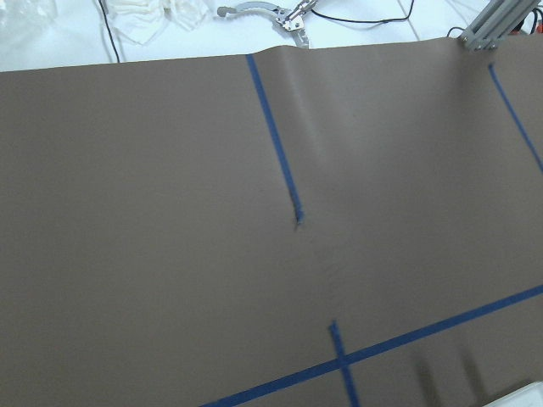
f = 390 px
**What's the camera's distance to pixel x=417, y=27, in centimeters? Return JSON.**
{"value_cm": 69.0}

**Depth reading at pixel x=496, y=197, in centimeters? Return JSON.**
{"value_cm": 52.1}

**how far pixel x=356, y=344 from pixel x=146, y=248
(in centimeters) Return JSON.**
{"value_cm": 23.9}

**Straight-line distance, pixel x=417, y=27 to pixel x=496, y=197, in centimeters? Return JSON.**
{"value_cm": 34.8}

